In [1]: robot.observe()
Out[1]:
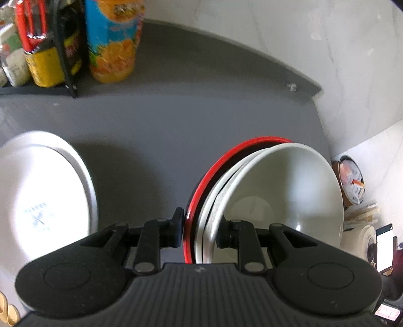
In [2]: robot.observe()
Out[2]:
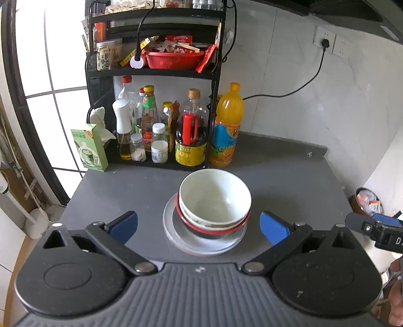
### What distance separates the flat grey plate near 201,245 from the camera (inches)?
15.5 in.

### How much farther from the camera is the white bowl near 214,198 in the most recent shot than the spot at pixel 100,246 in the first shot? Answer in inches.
14.9 in.

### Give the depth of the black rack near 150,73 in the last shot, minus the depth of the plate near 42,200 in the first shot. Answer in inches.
9.8 in.

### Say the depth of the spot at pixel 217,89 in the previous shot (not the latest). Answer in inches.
14.0 in.

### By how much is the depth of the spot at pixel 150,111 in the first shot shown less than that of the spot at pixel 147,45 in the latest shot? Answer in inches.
6.7 in.

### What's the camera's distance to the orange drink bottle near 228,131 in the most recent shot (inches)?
21.9 in.

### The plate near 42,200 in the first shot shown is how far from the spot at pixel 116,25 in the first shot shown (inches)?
10.4 in.

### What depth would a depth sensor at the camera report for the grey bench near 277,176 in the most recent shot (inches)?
25.9 in.

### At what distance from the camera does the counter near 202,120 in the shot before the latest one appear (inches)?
12.6 in.

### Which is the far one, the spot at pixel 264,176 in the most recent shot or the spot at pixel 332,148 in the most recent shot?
The spot at pixel 332,148 in the most recent shot.

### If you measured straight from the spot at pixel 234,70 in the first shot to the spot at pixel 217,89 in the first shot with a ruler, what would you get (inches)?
3.6 in.

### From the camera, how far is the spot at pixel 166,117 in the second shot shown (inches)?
22.3 in.

